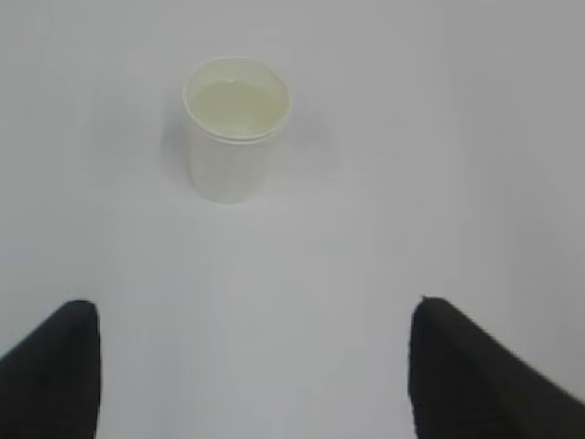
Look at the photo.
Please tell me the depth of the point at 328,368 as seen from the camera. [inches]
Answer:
16.0in.
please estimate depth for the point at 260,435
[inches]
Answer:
14.8in.
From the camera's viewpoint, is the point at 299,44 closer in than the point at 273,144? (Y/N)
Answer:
N.
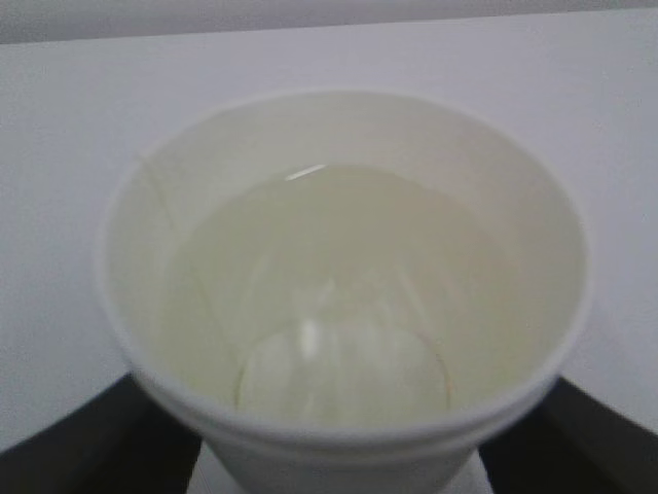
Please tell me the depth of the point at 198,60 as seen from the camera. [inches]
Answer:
11.9in.
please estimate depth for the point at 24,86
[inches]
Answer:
11.1in.
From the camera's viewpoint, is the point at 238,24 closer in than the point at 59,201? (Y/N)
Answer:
N.
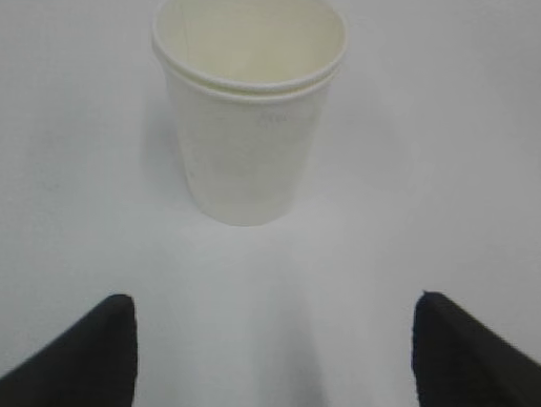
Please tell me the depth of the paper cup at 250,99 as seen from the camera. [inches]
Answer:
6.7in.
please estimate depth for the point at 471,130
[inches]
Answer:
11.3in.
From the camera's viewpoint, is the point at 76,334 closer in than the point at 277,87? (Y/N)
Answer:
Y.
